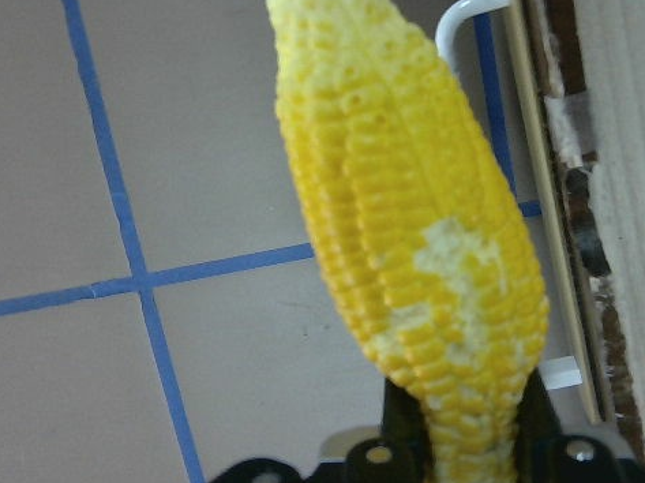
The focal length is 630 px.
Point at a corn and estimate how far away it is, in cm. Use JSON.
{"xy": [409, 253], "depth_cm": 11.9}
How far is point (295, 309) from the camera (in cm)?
42.3
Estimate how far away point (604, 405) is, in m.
0.25
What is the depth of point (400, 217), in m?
0.12
